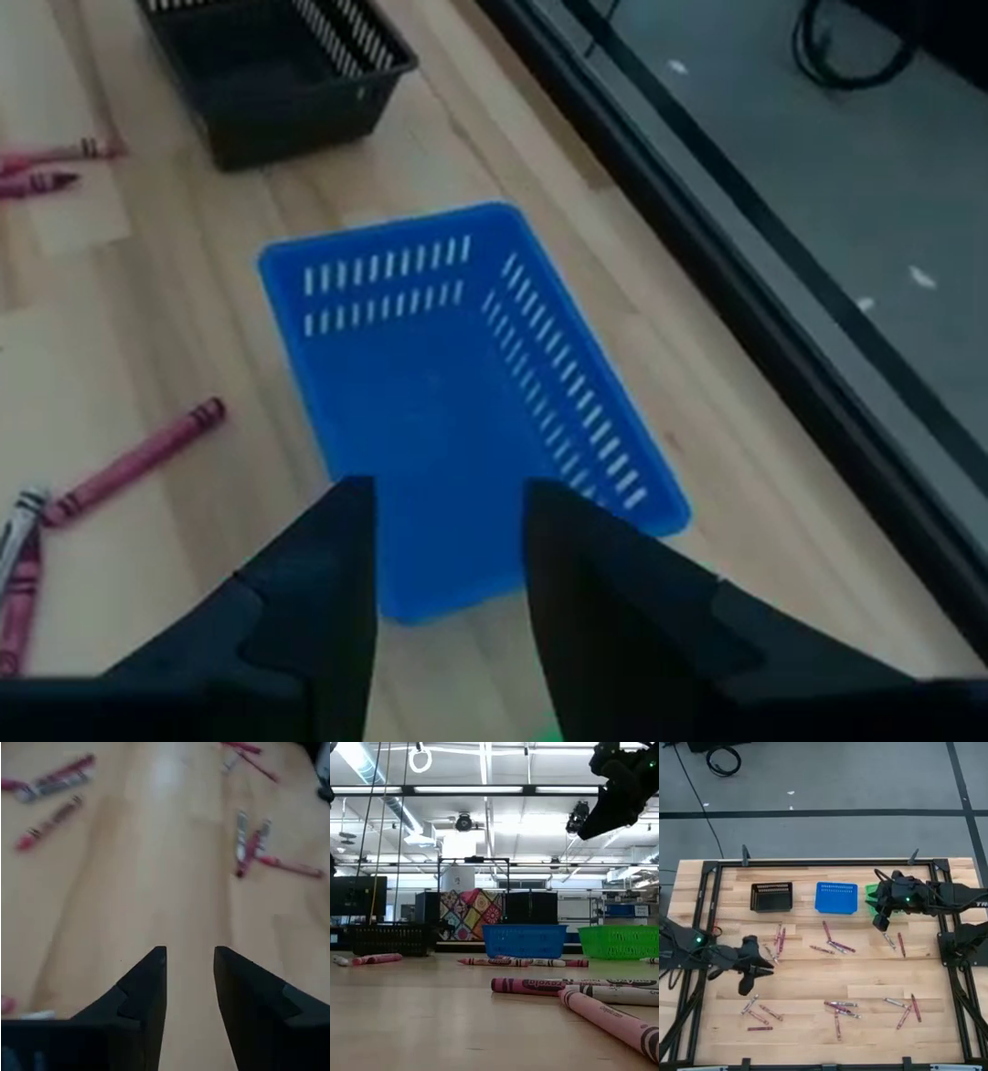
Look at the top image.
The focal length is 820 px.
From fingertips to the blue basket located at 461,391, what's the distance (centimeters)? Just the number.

24.9

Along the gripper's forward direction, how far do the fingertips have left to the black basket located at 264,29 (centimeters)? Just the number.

41.9

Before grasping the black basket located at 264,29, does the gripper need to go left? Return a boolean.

true

